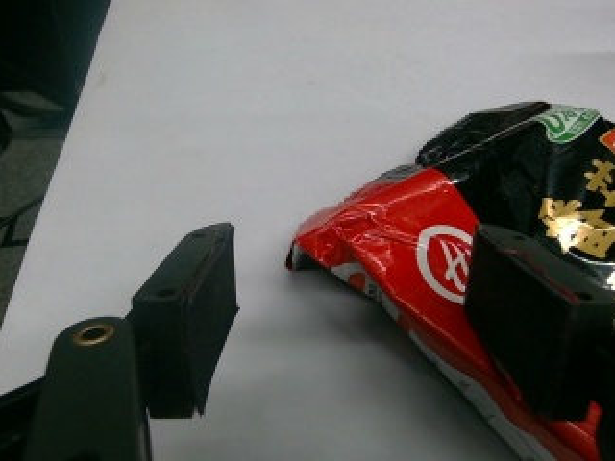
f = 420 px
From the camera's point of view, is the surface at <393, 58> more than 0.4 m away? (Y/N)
N
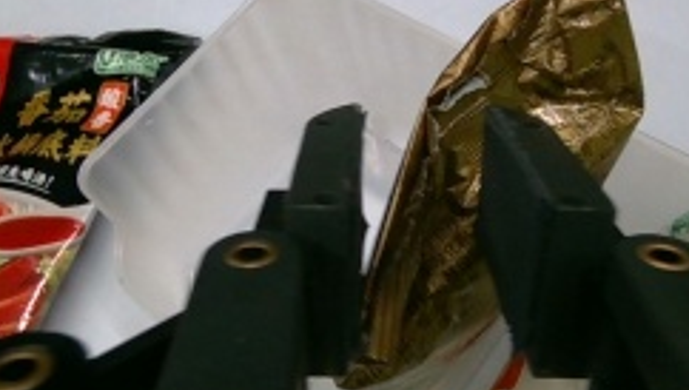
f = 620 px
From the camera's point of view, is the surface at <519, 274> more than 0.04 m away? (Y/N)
Y
